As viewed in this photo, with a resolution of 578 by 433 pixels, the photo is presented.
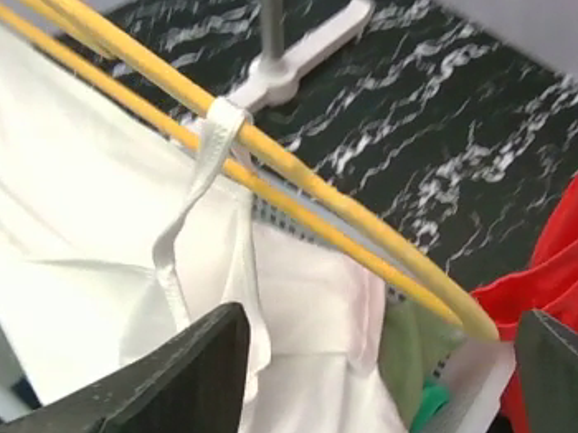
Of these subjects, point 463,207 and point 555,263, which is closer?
point 555,263

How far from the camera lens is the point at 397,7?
35.06 inches

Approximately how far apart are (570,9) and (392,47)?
0.739ft

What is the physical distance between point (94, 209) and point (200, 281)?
0.07m

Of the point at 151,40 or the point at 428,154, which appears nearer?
the point at 428,154

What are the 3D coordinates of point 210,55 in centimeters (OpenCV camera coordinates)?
(-9.5, -20.0, 83.5)

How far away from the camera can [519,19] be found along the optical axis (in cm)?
80.8

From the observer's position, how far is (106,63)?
83.0cm

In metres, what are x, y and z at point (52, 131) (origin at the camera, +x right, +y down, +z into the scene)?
(-0.112, -0.040, 0.329)

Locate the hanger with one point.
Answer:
[179,91]

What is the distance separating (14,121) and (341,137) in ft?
1.47

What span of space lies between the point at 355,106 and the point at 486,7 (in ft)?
0.80

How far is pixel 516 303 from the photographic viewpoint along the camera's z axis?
389 mm

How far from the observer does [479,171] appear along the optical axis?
70.3 cm

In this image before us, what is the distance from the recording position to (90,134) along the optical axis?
31.6 cm

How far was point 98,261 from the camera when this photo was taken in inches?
12.16

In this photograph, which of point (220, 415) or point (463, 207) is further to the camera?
point (463, 207)

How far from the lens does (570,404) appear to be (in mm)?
99
